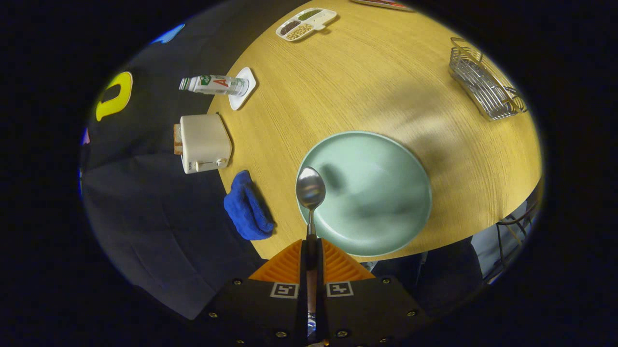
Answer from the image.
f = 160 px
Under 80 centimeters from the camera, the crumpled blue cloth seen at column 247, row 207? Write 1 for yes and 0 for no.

1

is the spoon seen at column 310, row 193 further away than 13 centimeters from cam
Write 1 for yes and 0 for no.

1

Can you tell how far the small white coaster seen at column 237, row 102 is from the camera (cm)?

Looks like 37.2 centimeters.

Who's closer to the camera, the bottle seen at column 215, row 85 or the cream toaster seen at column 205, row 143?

The bottle, by the look of it.

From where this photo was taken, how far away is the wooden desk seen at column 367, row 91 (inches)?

That's 7.3 inches.

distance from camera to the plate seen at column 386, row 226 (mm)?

Depth: 206 millimeters.

